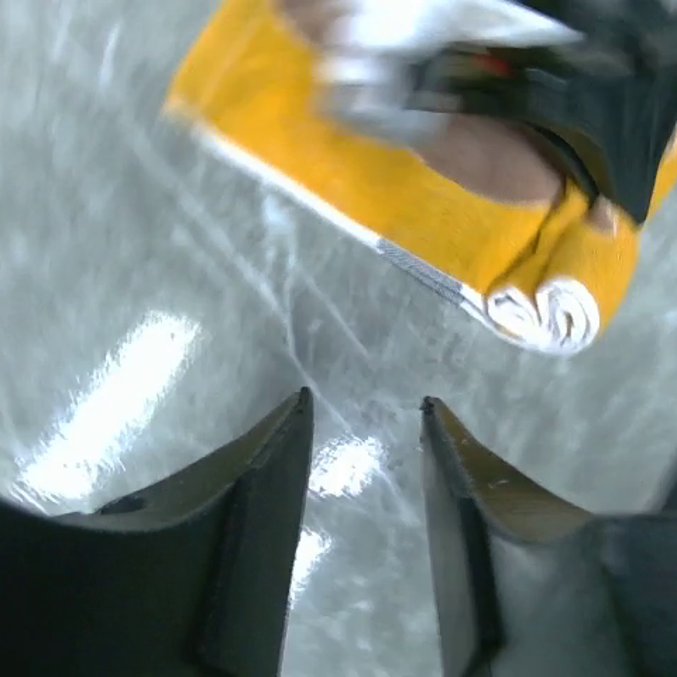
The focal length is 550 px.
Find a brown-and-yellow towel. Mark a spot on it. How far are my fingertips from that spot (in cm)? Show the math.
Where the fingertips would meet: at (366, 407), depth ~ 14.9 cm
Brown-and-yellow towel: at (542, 275), depth ~ 26.5 cm
Ahead = object depth - fingertip depth = 26.5 - 14.9 = 11.6 cm
Right of the fingertips ~ 8.0 cm
Down from the fingertips ~ -5.0 cm
Straight-line distance = sqrt(ahead**2 + right**2 + down**2) = sqrt(11.6**2 + 8.0**2 + (-5.0)**2) = 15.0 cm
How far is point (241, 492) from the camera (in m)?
0.083
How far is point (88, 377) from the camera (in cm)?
24.1
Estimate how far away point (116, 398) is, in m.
0.244
